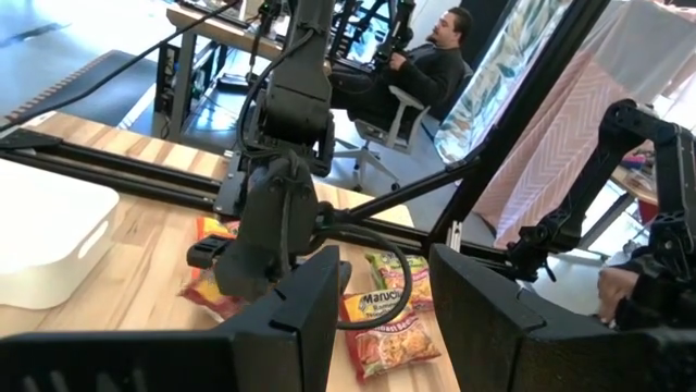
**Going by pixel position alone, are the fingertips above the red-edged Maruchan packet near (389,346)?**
yes

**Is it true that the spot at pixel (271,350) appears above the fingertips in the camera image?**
no

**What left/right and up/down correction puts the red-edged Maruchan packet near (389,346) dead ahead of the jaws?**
right by 0.041 m and down by 0.291 m

